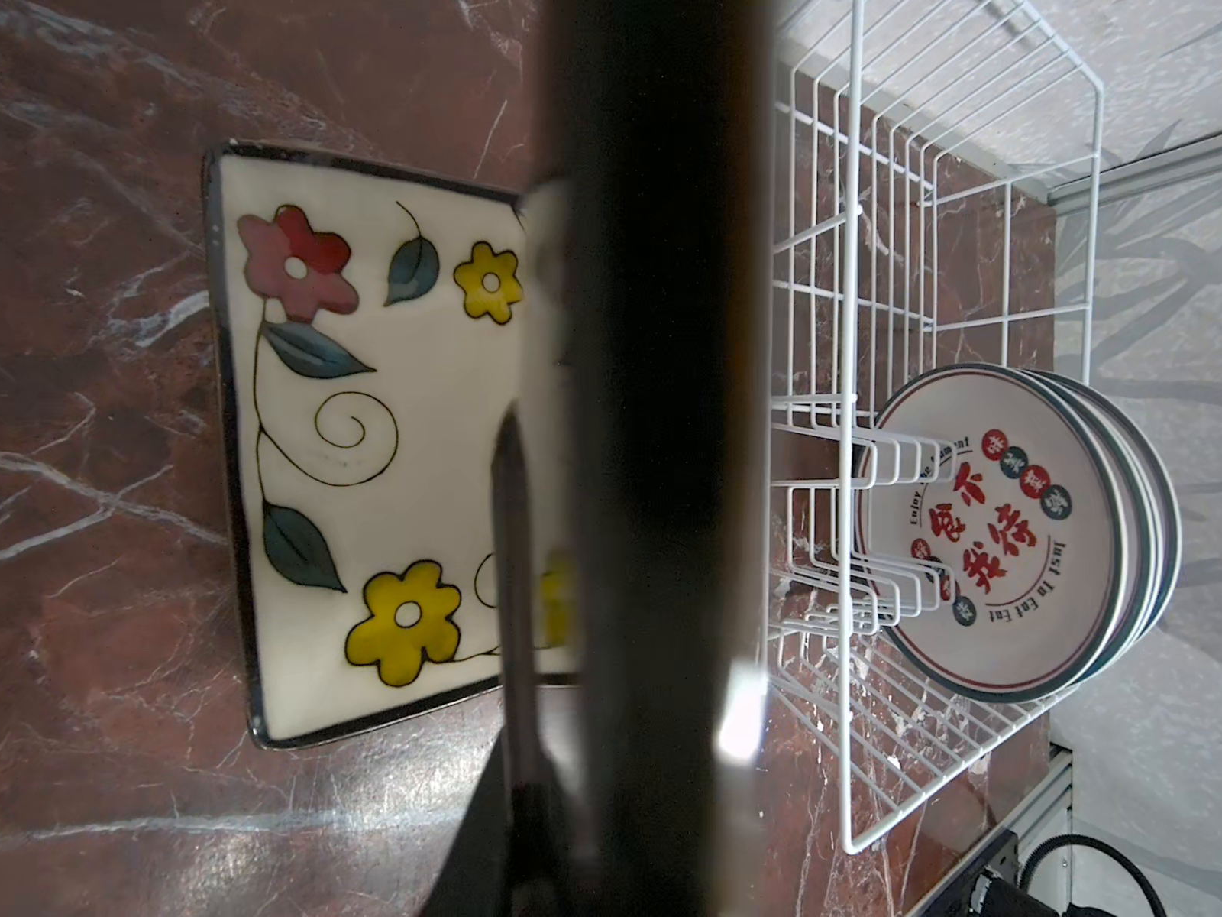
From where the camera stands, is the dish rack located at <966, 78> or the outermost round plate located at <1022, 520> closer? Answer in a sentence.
Between the outermost round plate located at <1022, 520> and the dish rack located at <966, 78>, the nearer to the camera turns out to be the outermost round plate.
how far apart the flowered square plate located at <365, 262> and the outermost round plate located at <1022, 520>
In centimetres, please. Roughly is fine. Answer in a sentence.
The flowered square plate located at <365, 262> and the outermost round plate located at <1022, 520> sit about 39 cm from each other.
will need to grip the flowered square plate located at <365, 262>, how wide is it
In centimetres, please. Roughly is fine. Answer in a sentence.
The physical width of the flowered square plate located at <365, 262> comes out to 11 cm.
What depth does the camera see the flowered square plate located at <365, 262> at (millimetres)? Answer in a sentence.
The estimated depth of the flowered square plate located at <365, 262> from the camera is 217 mm.
